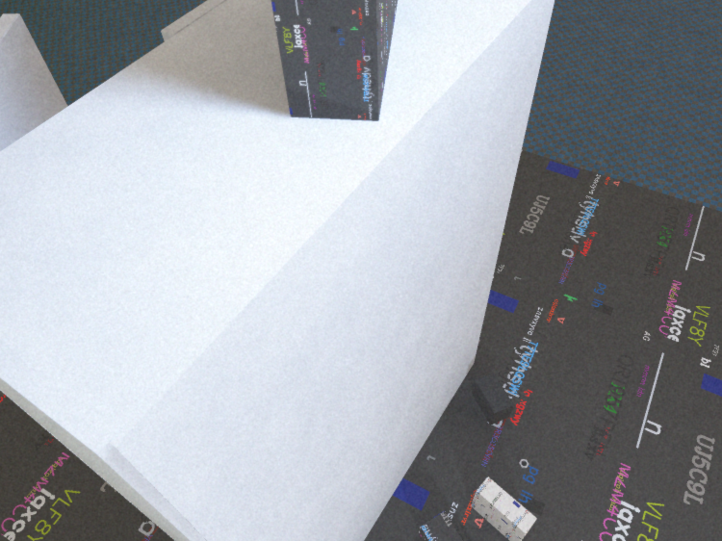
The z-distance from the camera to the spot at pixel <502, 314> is 1.10 m.
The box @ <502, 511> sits 0.81 m from the camera.
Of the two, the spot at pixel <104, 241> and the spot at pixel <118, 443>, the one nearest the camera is the spot at pixel <118, 443>.
